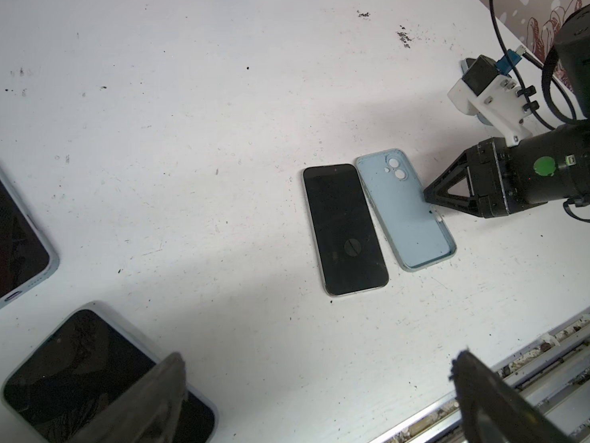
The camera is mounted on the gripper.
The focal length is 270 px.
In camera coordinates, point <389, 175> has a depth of 34.7 cm.
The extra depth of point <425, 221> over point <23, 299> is 6.5 cm.
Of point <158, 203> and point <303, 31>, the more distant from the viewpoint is point <303, 31>.
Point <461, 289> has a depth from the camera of 28.9 cm.
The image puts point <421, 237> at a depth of 31.2 cm.
